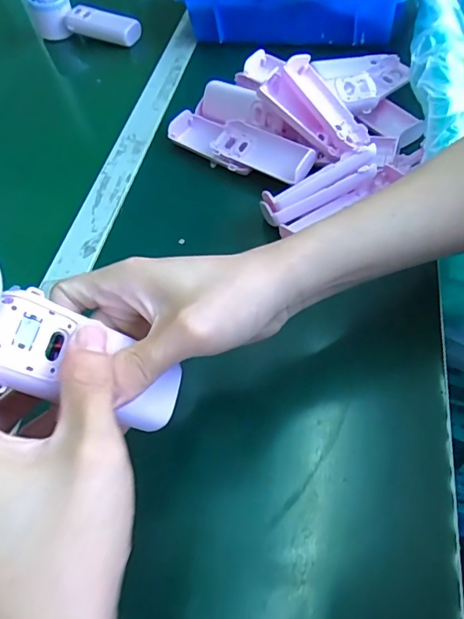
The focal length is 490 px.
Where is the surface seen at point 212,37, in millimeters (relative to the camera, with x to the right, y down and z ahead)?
(-26, -360, 618)

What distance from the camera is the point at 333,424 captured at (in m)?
0.34

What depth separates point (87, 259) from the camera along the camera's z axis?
0.46 meters

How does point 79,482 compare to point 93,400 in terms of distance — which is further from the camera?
point 93,400

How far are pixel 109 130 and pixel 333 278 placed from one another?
1073 mm

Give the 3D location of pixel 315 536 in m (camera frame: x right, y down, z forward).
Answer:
(0.052, 0.136, 0.314)

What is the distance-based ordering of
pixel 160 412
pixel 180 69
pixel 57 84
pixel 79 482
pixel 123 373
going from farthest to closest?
pixel 57 84, pixel 180 69, pixel 160 412, pixel 123 373, pixel 79 482

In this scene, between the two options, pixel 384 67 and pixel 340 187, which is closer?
pixel 340 187

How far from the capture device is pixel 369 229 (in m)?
0.29

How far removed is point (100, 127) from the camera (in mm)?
1195

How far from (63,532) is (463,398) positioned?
0.53m

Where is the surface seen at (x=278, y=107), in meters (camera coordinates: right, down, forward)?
(0.043, -0.189, 0.442)

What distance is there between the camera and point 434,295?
357 mm

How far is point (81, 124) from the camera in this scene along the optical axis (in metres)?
1.17

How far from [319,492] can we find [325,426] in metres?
0.04

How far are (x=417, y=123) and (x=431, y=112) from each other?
2.43 inches

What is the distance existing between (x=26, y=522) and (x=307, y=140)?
1.282ft

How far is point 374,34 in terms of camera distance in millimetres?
583

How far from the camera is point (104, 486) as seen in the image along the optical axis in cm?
19.7

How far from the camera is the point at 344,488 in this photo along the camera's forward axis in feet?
1.07

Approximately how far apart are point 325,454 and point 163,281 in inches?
6.51

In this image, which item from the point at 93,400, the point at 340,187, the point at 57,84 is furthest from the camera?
the point at 57,84

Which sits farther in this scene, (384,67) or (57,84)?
(57,84)
